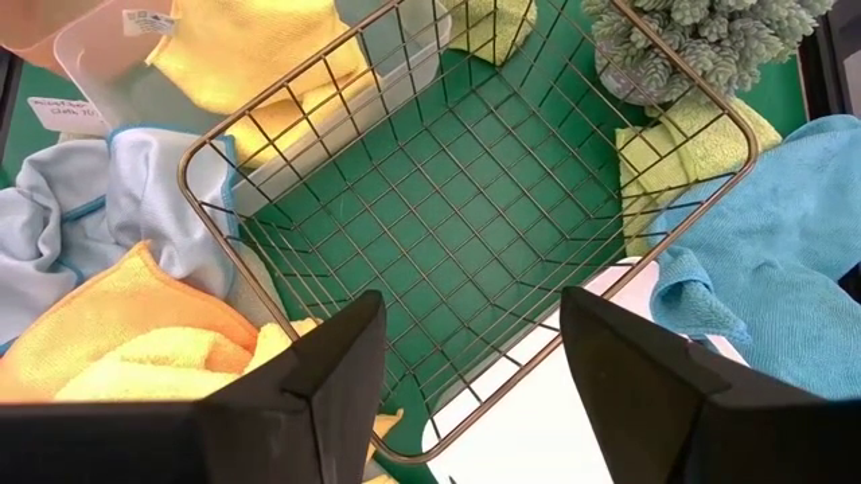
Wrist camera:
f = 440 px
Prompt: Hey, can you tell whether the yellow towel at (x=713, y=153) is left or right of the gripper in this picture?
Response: Right

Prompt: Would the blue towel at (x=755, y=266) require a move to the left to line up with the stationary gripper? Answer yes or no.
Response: Yes

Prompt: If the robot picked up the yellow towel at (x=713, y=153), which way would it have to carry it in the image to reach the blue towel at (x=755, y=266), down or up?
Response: Down

